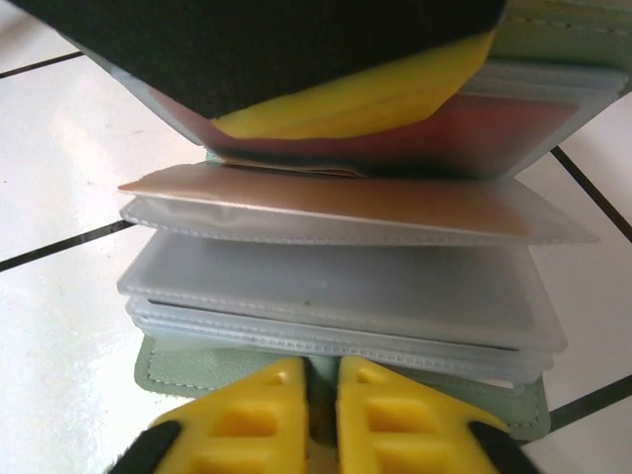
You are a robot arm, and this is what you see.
The spot at pixel (26, 64) sits 6.9 inches from the camera.
The estimated depth of the spot at pixel (592, 378) from the camera is 3.8 inches.
The distance between the lens and the spot at pixel (56, 45) is 7.1 inches.
The spot at pixel (180, 289) sits 3.3 inches from the camera.
The camera sees the spot at pixel (503, 415) at a depth of 3.7 inches.
In this image, the depth of the spot at pixel (495, 388) is roughly 3.8 inches.
The estimated depth of the spot at pixel (144, 388) from the camera is 4.1 inches.
